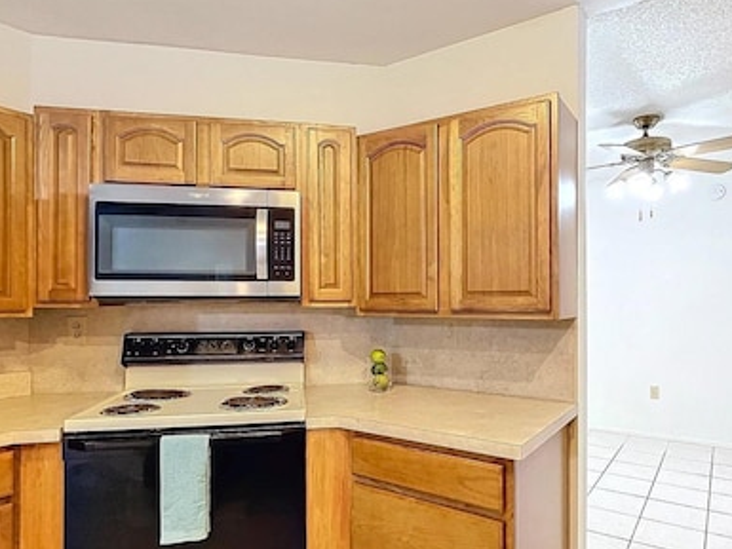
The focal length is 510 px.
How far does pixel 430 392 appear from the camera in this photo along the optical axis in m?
2.23

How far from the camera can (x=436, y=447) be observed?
160cm

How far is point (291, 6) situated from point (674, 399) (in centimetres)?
439

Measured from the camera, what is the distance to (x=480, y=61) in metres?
2.24

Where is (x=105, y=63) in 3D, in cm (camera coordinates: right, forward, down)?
(-115, 244, -94)

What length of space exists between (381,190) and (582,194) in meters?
0.84

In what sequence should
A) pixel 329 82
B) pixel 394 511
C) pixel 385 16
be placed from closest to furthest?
pixel 394 511 < pixel 385 16 < pixel 329 82

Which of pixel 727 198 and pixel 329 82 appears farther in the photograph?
pixel 727 198

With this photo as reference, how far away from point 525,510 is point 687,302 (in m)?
3.68

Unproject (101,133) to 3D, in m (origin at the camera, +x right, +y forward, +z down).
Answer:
(-1.06, 2.20, -0.57)

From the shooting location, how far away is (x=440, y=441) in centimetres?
158

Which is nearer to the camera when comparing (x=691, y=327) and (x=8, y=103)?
(x=8, y=103)

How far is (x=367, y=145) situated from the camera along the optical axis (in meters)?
2.26

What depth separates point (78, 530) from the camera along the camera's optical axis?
175cm

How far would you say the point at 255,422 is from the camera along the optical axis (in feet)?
5.92

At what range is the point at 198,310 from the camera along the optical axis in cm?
248

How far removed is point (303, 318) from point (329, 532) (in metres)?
1.02

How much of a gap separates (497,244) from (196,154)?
132cm

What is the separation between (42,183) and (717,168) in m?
3.67

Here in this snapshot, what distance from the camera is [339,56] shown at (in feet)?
8.27

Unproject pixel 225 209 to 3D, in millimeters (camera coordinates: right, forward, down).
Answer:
(-572, 2191, -264)

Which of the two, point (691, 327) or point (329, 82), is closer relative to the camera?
point (329, 82)

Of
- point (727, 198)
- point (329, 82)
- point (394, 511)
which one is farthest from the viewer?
point (727, 198)
